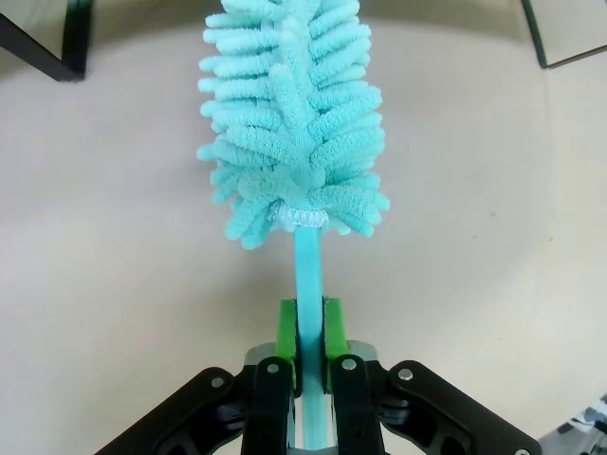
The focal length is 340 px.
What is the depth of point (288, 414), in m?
0.086
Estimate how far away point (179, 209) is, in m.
0.210
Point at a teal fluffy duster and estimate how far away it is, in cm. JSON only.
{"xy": [289, 124], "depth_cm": 11.6}
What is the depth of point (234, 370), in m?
0.230
